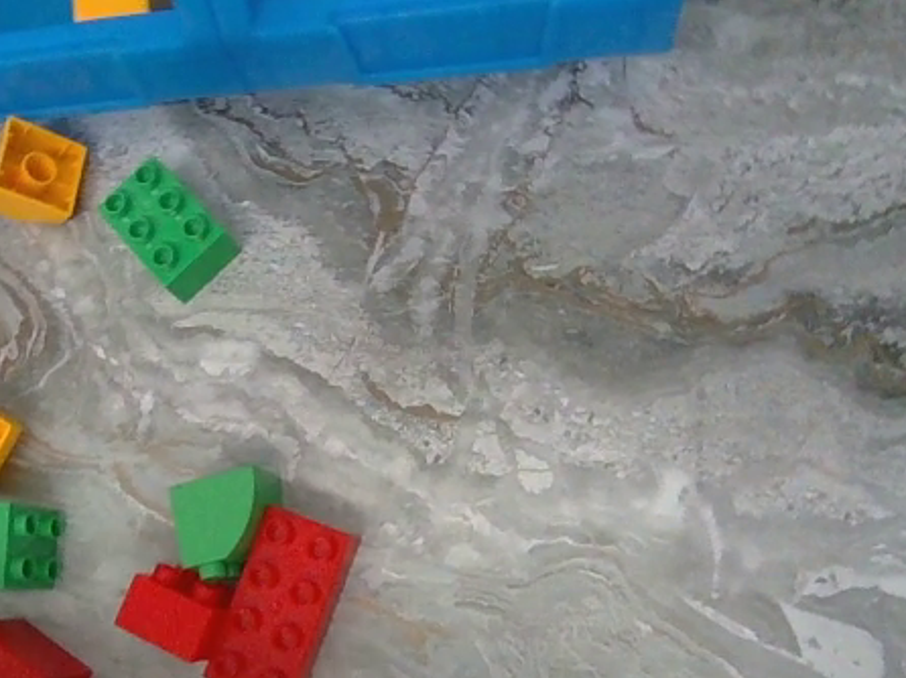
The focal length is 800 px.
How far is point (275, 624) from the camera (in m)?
0.269
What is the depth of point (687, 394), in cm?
27.2
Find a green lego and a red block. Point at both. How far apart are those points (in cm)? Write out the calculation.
Green lego: pixel (151, 212), depth: about 30.8 cm
Red block: pixel (269, 638), depth: about 26.8 cm
Gap across the image: about 16.4 cm
Depth gap = 30.8 - 26.8 = 4.0 cm
Distance = sqrt(gap across the image^2 + depth gap^2) = sqrt(16.4^2 + 4.0^2) = 16.9 cm
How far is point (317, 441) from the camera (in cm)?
29.7
